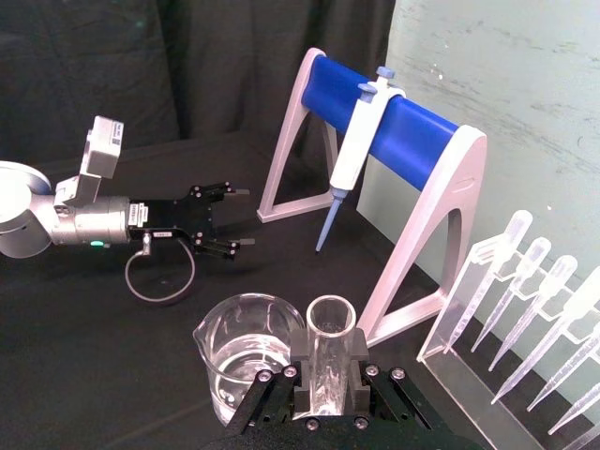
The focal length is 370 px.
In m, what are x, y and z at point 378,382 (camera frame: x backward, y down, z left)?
(-0.136, 0.058, -0.029)

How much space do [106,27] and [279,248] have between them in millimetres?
503

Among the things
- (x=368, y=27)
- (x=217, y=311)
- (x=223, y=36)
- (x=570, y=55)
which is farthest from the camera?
(x=368, y=27)

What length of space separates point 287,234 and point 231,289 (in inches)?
5.76

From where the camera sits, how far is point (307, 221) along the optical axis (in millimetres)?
648

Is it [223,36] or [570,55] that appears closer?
[570,55]

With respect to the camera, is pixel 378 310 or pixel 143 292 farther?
pixel 143 292

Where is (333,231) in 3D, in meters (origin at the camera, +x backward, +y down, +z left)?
(-0.635, 0.009, -0.058)

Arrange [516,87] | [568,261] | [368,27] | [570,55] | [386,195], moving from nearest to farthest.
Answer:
1. [568,261]
2. [570,55]
3. [516,87]
4. [368,27]
5. [386,195]

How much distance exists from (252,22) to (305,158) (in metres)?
0.362

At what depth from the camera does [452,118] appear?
777 millimetres

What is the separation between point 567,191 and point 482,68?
0.274 metres

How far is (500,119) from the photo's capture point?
688 millimetres

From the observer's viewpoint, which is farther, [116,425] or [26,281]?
[26,281]

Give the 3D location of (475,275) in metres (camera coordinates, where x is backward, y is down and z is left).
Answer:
(-0.350, 0.047, -0.168)

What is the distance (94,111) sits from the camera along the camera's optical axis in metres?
0.727

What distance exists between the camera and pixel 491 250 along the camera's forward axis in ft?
1.098

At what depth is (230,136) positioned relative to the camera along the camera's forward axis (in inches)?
34.73

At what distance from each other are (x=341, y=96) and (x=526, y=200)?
449mm

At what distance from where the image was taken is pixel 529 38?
2.010ft

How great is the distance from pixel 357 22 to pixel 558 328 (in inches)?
28.95

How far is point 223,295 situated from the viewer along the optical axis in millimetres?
506

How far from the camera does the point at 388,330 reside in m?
0.469
